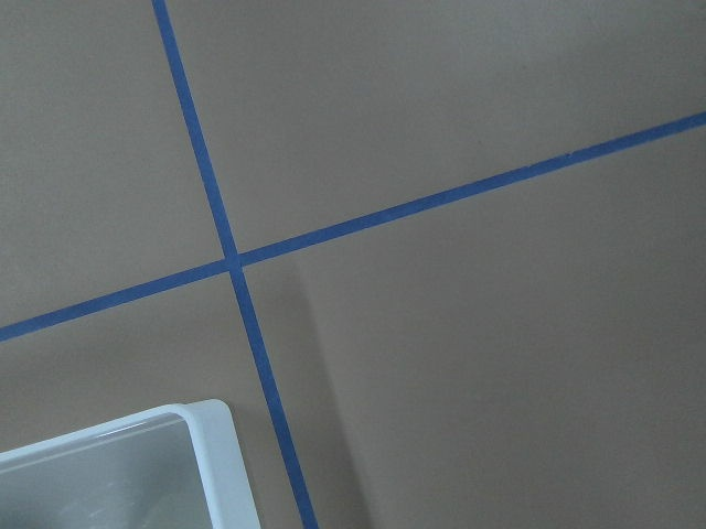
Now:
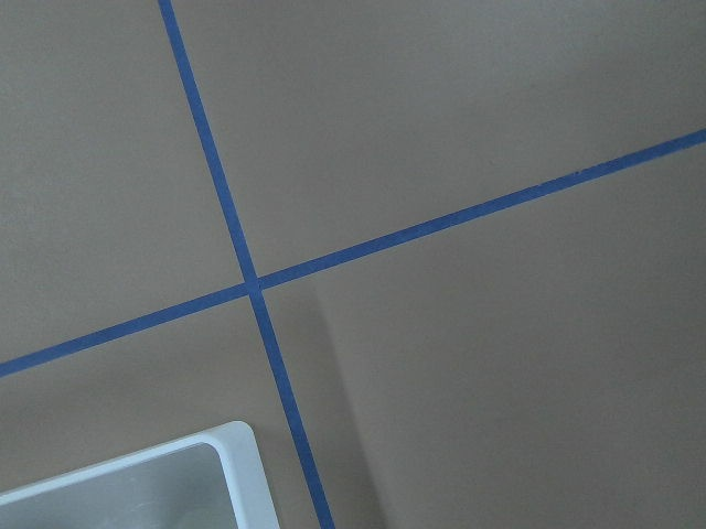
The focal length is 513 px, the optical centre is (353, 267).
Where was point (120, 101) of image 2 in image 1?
[103, 72]
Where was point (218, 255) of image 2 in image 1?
[199, 230]
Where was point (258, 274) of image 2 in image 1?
[239, 251]
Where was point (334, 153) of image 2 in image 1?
[320, 129]
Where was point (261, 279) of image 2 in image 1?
[242, 255]
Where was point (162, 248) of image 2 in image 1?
[142, 222]
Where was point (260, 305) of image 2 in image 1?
[241, 282]
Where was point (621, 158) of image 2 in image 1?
[612, 140]
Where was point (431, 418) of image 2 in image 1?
[413, 401]
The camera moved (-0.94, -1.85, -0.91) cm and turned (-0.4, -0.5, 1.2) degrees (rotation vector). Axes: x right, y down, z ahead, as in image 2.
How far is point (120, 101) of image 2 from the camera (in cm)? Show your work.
Match in image 1: (103, 72)
Lens distortion: small
With the camera's turn undone = (103, 72) rotated by (0.4, 0.5, -1.2) degrees = (104, 74)
Shift in y = 74 − 101 = -27 px
Pixels from centre = 74 − 267 = -193 px
Depth = (focal length × move down − pixels from centre × move ahead) ÷ shift = (513 × (-1.85) − (-193) × (-0.91)) ÷ (-27) = (-949.05 − 175.63) ÷ (-27) = -1124.68 ÷ (-27) = 41.7 cm
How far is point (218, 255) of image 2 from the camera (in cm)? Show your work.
Match in image 1: (199, 230)
Lens distortion: small
With the camera's turn undone = (199, 230) rotated by (0.4, 0.5, -1.2) degrees = (203, 230)
Shift in y = 230 − 255 = -25 px
Pixels from centre = 230 − 267 = -37 px
Depth = (focal length × move down − pixels from centre × move ahead) ÷ shift = (513 × (-1.85) − (-37) × (-0.91)) ÷ (-25) = (-949.05 − 33.67) ÷ (-25) = -982.72 ÷ (-25) = 39.3 cm
